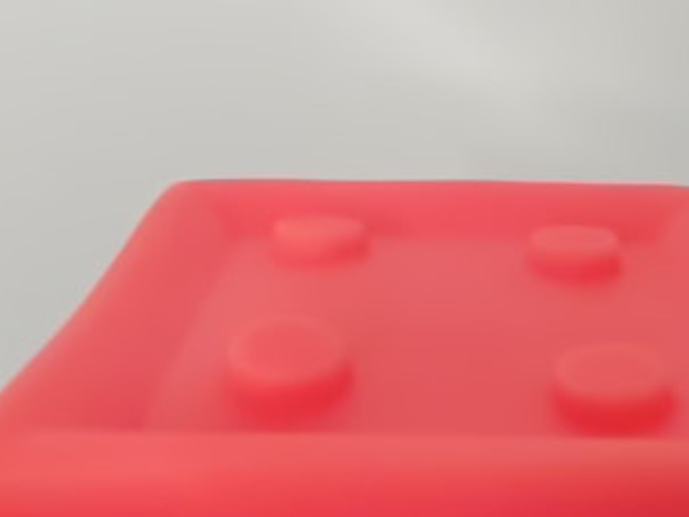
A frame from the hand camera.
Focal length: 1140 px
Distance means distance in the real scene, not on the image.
(1) I'm wondering how far the point at (422, 173) is from the point at (250, 150).
Solution: The point at (250, 150) and the point at (422, 173) are 28 mm apart.
(2) How much is the distance from the point at (642, 493) to the point at (7, 150)?
Solution: The distance from the point at (642, 493) to the point at (7, 150) is 143 mm.
(3) Which object lies further away from the lens, the point at (409, 504) or the point at (604, 35)?
Solution: Of the two, the point at (409, 504) and the point at (604, 35), the farther is the point at (604, 35).
(4) How far off is the point at (250, 150) from whoever took this picture?
Solution: The camera sees the point at (250, 150) at a depth of 183 mm.
(5) Work out how far the point at (642, 493) is from the camera's viewpoint.
Solution: Relative to the camera, the point at (642, 493) sits at a depth of 66 mm.
(6) How far from the camera would you say the point at (422, 173) is?
Solution: In this image, the depth of the point at (422, 173) is roughly 182 mm.
